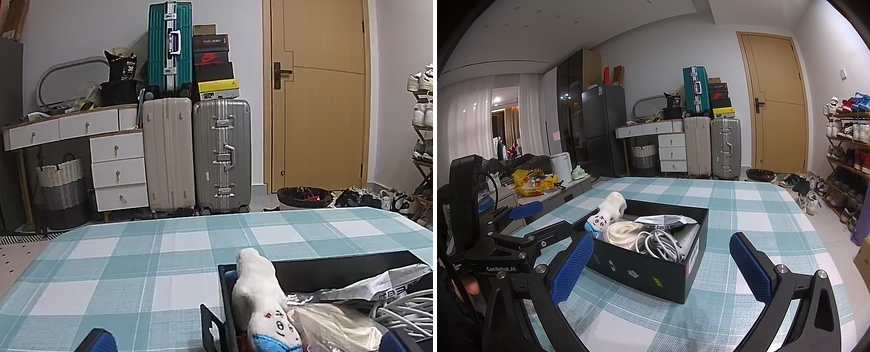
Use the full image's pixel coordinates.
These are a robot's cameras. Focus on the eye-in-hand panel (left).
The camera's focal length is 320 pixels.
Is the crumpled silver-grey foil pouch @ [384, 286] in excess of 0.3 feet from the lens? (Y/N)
Y.

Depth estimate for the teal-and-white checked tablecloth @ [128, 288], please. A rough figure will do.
Close to 1 foot.

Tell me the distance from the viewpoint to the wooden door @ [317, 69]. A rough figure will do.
Close to 8 feet.

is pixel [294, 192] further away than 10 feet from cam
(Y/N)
N.

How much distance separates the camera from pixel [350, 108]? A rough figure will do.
Estimated at 8 feet.

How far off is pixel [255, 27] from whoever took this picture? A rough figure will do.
The depth is 7 feet.

